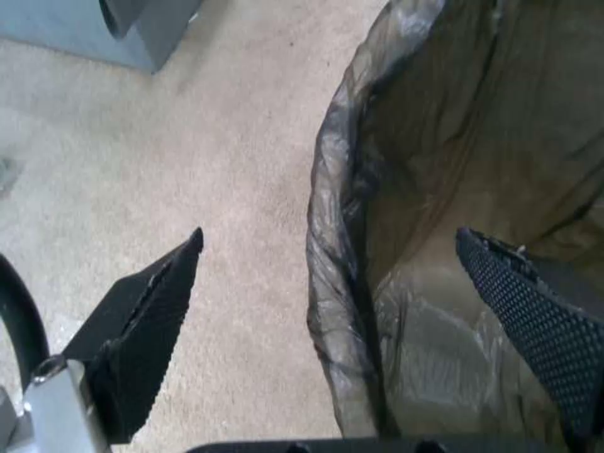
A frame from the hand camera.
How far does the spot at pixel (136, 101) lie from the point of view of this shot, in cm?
About 52.9 centimetres.
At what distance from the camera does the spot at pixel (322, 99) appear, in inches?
19.3 inches or so.
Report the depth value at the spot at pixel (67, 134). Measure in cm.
51.4 centimetres.
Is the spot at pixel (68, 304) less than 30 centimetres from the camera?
no
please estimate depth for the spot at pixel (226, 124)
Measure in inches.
Its depth is about 19.3 inches.
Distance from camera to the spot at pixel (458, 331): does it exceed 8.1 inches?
yes
